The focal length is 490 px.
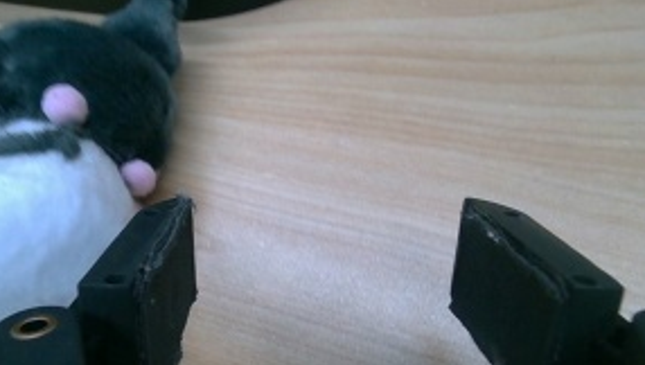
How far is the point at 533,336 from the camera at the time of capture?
75 millimetres

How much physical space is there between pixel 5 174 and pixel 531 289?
10.2 centimetres

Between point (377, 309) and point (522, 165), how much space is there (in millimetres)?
63

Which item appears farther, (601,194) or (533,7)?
(533,7)

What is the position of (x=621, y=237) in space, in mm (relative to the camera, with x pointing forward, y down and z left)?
(133, 15, -78)

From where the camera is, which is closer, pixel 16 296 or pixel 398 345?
pixel 16 296

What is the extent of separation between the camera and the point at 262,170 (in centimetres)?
15.7

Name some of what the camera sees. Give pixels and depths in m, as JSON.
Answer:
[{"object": "plush", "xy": [16, 161], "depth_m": 0.101}]

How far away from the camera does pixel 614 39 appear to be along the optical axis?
0.179 m

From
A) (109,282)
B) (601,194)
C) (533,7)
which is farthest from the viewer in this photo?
(533,7)

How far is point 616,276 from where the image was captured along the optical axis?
0.126 m

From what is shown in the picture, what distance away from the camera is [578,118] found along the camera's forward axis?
0.159 metres

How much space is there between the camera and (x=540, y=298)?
0.243 feet

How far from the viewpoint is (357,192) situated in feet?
0.486

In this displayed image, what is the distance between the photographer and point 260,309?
0.127 m

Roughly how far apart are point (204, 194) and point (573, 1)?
0.506ft

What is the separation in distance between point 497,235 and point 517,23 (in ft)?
0.422

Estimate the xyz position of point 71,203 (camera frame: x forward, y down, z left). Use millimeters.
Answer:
(99, 5, 53)
